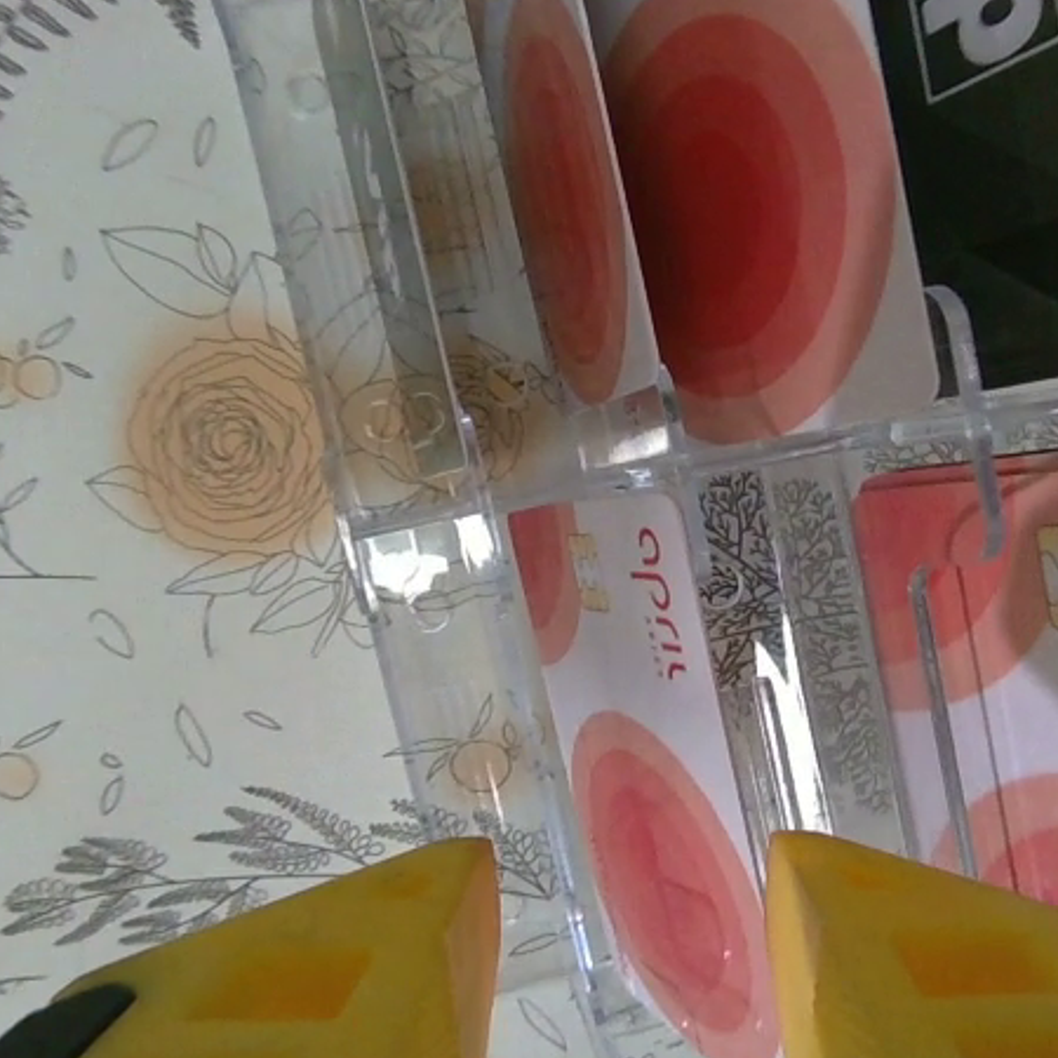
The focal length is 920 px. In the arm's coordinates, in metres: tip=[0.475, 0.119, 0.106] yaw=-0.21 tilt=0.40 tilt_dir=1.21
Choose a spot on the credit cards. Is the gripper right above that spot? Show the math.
Credit cards: pixel (758, 177)
Where the gripper would land: (613, 766)
Gap right in the image: about 0.015 m
Gap up in the image: about 0.073 m
Image right, in the arm's axes = (cos(yaw), sin(yaw)) = (cos(-0.21), sin(-0.21)) = (0.978, -0.208)
Image up, in the arm's axes = (-sin(yaw), cos(yaw)) = (0.208, 0.978)
Move = gap right * image right + gap up * image up = 0.015 * (0.978, -0.208) + 0.073 * (0.208, 0.978) = (0.030, 0.068) m
Goal = tip + move = (0.475, 0.119) + (0.030, 0.068) = (0.505, 0.187) m
Length of the move = sqrt(0.030^2 + 0.068^2) = 0.074 m
Lined up (within 0.02 m)? 0.074 >= 0.02, so no
